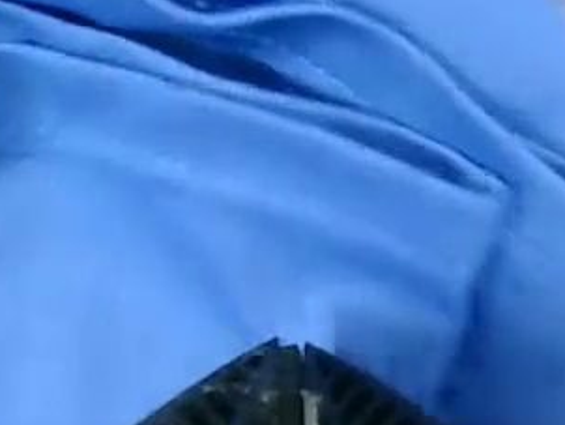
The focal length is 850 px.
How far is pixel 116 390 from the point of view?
15.3 cm

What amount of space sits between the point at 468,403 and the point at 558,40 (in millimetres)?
61

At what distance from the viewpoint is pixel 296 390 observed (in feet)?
0.407

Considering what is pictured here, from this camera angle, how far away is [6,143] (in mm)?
140

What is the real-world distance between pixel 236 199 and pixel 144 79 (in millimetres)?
23

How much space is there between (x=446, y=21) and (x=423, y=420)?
5.8 cm

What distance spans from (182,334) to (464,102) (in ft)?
0.204

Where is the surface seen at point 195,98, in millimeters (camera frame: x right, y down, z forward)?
(-13, -17, 130)

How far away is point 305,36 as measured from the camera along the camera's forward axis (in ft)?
0.419

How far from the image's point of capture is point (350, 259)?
0.137m

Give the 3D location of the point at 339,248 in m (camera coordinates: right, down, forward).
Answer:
(0.009, 0.006, 0.136)

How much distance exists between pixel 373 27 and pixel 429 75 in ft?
0.035

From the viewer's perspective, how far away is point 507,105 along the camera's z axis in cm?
12.6

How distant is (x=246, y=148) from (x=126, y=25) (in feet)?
0.083

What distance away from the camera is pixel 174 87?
0.129m

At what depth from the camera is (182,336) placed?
0.148m

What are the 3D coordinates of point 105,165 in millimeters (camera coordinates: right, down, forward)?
(-28, -7, 139)

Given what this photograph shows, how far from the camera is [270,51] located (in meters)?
0.131
